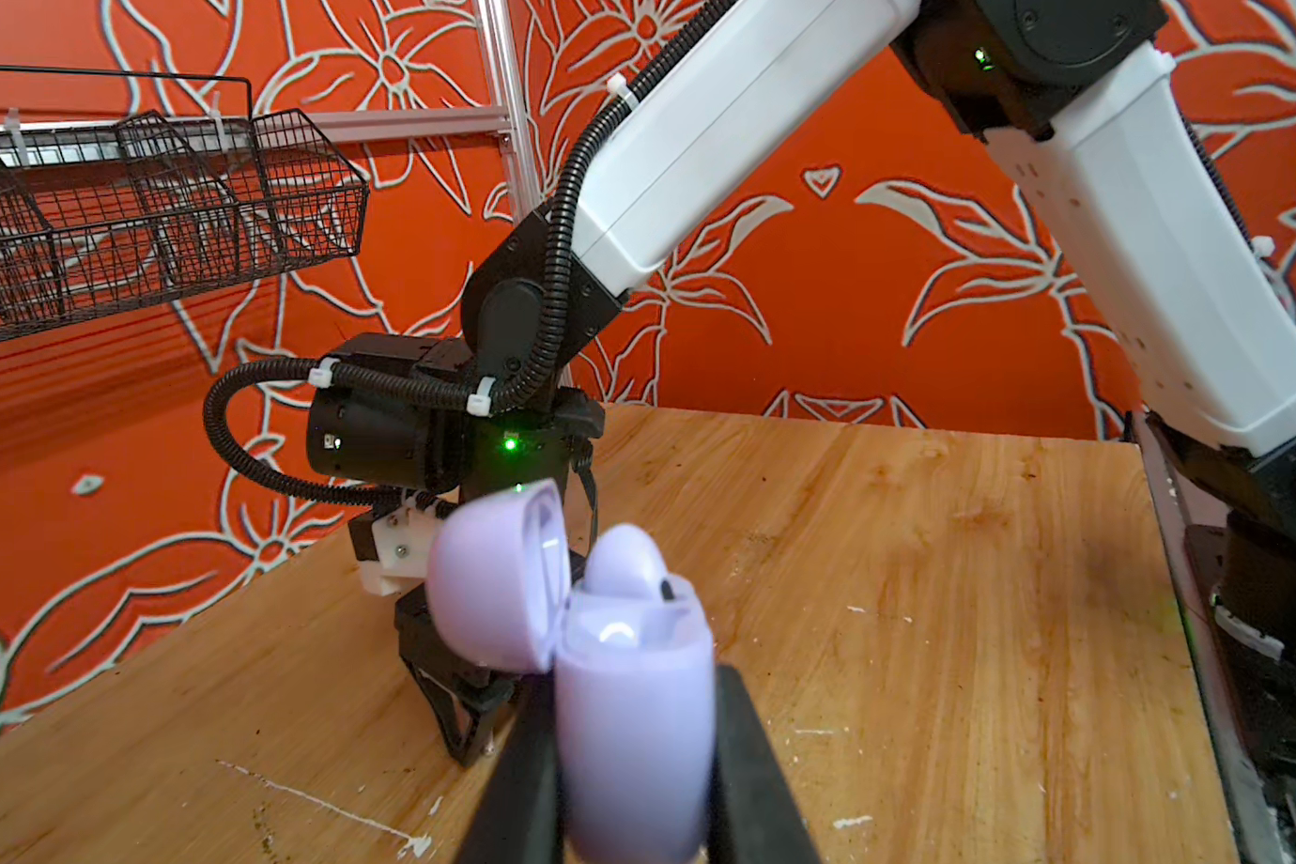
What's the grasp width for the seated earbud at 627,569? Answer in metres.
0.011 metres
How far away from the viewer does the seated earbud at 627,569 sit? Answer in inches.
3.3 inches
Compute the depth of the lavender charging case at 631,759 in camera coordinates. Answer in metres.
0.070 metres
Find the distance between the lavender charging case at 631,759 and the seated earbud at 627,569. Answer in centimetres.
2.1 centimetres
